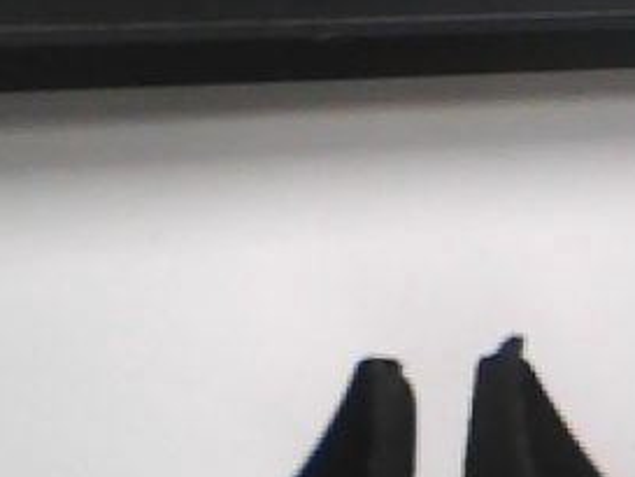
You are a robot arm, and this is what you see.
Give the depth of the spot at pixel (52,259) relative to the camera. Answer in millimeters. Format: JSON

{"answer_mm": 461}

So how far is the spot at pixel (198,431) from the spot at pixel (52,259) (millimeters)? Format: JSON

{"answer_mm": 96}

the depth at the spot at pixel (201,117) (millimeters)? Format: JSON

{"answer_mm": 451}

